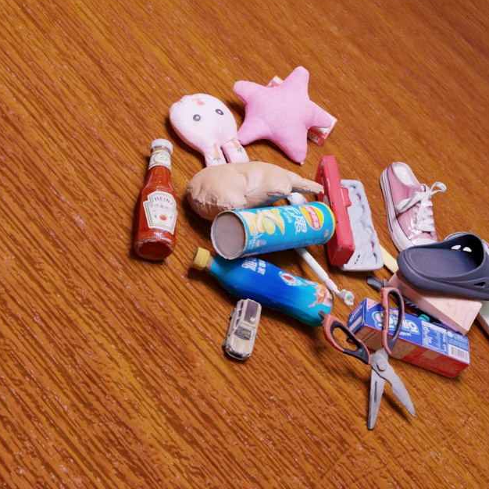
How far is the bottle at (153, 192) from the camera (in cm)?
106.4
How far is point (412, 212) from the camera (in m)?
1.309
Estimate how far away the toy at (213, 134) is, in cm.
121.2
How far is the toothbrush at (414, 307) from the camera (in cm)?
121.6
